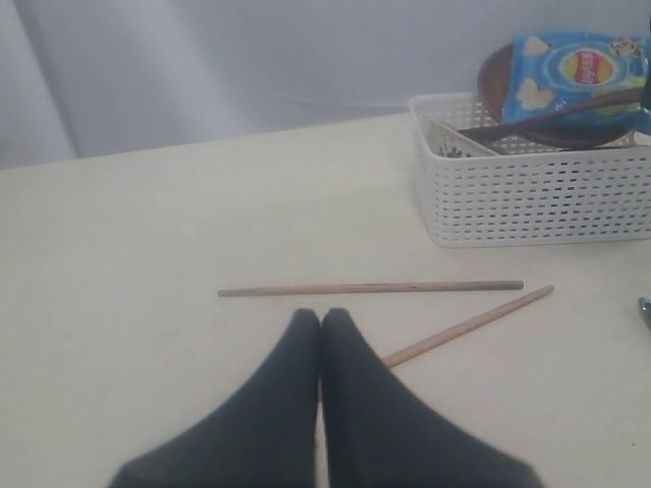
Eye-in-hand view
> Is the chopsticks seen at 372,289 at a shallower depth than the brown plate seen at 494,82?
Yes.
> Could you figure out which of the surface at 445,375 and the surface at 532,99 is farther away?
Farther: the surface at 532,99
> Determine whether the surface at 153,138 or the surface at 116,224 is closer to the camera.
That would be the surface at 116,224.
